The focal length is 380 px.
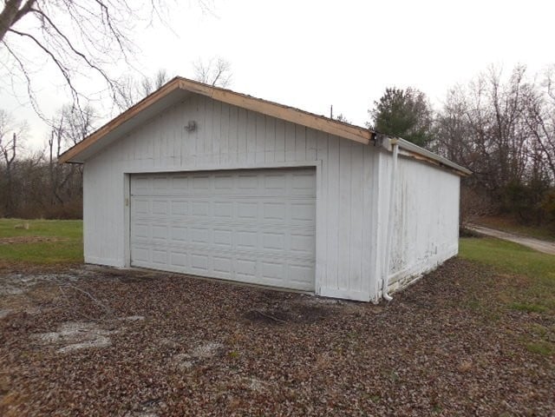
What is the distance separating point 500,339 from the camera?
168 inches

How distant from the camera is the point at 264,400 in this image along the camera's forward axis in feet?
9.33

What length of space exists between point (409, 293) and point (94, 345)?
470 centimetres

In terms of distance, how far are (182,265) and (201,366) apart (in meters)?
4.30

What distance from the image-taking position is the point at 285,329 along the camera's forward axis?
4438 mm

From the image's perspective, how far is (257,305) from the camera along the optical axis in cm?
545

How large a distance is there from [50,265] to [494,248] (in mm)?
14809

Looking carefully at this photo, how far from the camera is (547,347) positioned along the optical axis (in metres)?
4.07

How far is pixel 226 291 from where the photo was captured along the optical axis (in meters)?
6.21

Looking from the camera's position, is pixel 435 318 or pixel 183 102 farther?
pixel 183 102

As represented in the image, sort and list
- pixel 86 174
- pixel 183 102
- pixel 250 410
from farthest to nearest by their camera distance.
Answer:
pixel 86 174 → pixel 183 102 → pixel 250 410

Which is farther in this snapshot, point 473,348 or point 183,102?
point 183,102

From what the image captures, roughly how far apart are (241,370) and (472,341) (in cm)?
258

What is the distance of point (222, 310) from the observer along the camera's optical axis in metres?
5.18

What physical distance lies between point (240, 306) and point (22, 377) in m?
2.75

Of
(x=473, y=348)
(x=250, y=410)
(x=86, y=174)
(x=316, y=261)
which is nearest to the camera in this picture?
(x=250, y=410)

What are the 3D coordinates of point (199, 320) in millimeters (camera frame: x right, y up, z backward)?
(-971, -1394, -4754)

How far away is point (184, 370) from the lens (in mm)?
3320

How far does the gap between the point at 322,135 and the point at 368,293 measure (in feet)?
8.05

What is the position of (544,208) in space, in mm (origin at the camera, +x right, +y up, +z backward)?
(15102, -25, -21516)

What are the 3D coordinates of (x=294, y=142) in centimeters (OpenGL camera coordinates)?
(27, 107, -611)

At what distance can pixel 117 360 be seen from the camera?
11.5 feet
